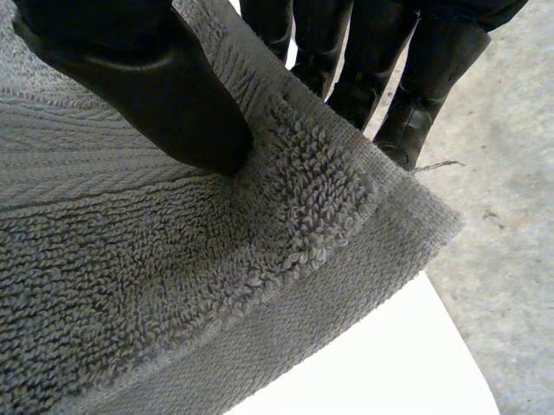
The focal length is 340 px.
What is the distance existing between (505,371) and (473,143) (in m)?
0.302

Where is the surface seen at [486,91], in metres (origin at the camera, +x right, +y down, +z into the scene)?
(0.254, -0.136, 0.405)

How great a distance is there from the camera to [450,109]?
427 millimetres

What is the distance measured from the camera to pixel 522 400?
439 mm

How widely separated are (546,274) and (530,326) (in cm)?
7.1

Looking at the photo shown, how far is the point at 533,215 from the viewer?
0.400 metres

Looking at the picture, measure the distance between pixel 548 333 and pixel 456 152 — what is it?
0.808ft

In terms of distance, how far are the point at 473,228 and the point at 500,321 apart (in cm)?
12.5

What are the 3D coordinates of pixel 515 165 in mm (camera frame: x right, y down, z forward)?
(287, -47, 402)

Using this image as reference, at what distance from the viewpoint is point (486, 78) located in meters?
0.403

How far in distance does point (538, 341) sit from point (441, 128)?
292mm

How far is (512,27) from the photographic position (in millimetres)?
382

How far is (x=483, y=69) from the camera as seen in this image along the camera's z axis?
15.86 inches

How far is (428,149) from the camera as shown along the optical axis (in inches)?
17.67

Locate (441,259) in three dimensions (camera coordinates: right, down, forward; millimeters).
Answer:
(229, 75, 463)

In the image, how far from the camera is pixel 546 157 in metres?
0.385

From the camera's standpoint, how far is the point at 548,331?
41.2 cm
